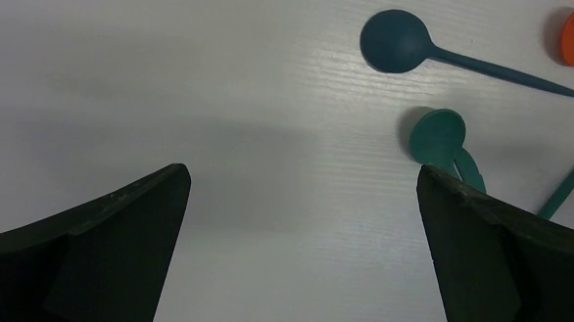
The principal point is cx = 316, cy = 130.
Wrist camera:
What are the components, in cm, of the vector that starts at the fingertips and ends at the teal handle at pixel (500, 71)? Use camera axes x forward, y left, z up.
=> (11.9, -13.5, 5.8)
